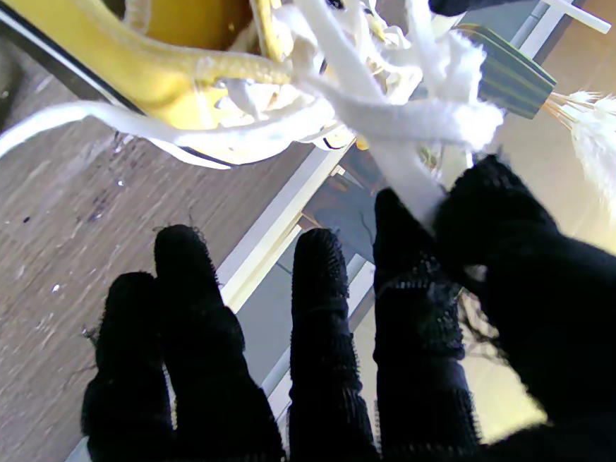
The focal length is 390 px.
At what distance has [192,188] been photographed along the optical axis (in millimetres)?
312

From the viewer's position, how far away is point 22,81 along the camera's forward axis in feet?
0.42

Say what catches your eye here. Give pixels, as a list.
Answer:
- lace strand (409,173)

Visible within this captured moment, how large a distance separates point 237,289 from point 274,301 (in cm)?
5.5

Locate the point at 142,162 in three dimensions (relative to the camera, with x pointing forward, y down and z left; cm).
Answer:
(22.6, -4.0, 9.8)

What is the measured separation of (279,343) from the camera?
0.53m

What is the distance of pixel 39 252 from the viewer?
0.624ft

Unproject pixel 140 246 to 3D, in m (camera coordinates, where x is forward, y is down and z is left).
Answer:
(0.293, 0.012, 0.130)

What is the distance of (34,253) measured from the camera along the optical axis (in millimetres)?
189

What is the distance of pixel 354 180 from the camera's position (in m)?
0.55

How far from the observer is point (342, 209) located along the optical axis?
1.796 ft

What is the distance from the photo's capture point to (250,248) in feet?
1.70
